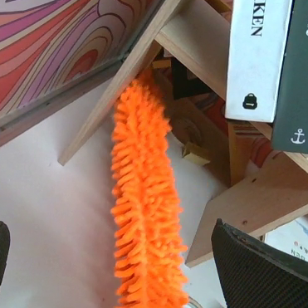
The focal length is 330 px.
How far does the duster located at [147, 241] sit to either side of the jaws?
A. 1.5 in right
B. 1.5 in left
A.
